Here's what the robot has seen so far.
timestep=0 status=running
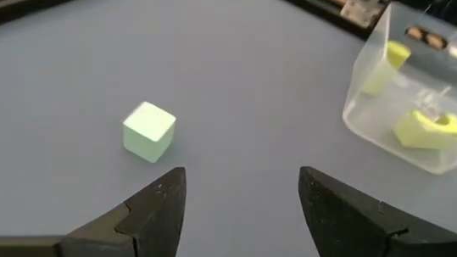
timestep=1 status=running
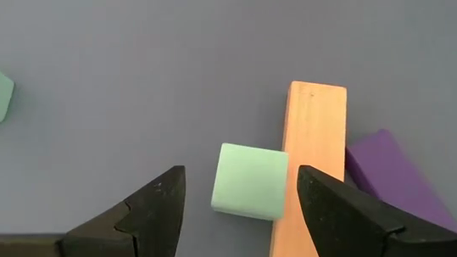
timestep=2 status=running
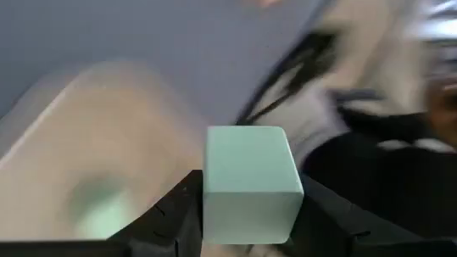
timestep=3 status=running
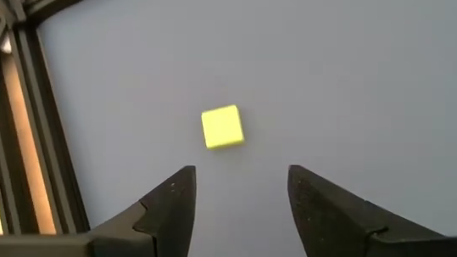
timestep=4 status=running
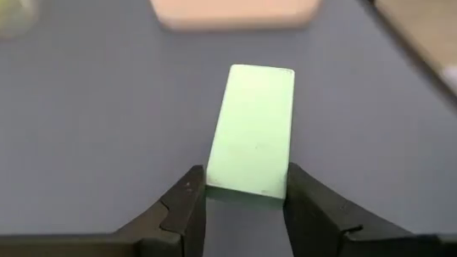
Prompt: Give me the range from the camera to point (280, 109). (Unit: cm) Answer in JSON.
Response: {"answer_cm": 11.1}

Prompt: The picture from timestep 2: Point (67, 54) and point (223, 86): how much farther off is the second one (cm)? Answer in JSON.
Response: {"answer_cm": 9.4}

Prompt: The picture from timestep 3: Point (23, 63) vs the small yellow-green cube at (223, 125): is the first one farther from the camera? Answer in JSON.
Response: {"answer": true}

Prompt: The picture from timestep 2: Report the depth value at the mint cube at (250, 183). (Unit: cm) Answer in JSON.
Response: {"answer_cm": 8.2}

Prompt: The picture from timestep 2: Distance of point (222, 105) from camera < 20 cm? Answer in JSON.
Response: {"answer": false}

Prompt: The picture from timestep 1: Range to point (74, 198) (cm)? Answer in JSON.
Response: {"answer_cm": 14.3}

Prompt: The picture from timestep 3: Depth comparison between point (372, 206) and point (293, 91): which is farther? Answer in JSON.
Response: {"answer": "point (293, 91)"}

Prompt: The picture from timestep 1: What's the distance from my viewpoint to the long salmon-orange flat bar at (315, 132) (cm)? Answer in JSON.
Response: {"answer_cm": 13.6}

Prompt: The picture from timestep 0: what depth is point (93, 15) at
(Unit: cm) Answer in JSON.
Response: {"answer_cm": 31.3}

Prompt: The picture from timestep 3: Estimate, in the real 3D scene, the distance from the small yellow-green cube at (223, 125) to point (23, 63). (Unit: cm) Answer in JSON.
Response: {"answer_cm": 22.3}

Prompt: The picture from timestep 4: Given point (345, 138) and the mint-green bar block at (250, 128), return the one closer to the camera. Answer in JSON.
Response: {"answer": "mint-green bar block at (250, 128)"}

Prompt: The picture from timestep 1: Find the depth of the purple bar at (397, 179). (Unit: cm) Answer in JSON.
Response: {"answer_cm": 13.0}

